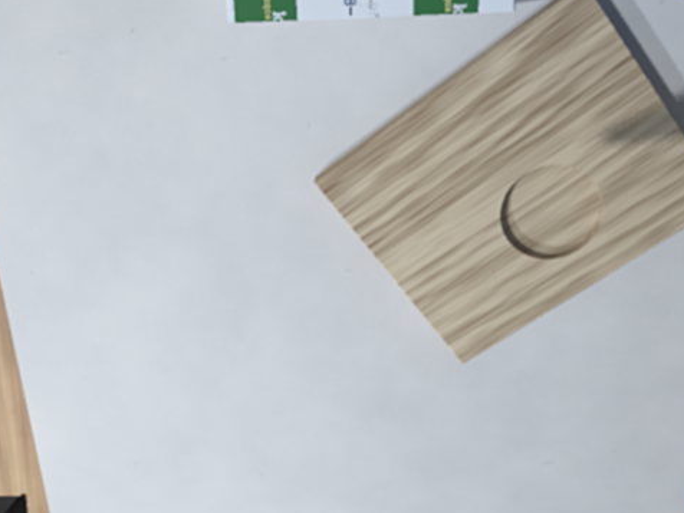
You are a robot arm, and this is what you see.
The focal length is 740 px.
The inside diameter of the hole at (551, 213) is 39 mm.
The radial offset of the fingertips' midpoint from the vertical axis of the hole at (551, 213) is 77 mm.
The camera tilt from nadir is 24°.
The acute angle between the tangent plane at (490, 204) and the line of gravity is 90°.
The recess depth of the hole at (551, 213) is 5 mm.
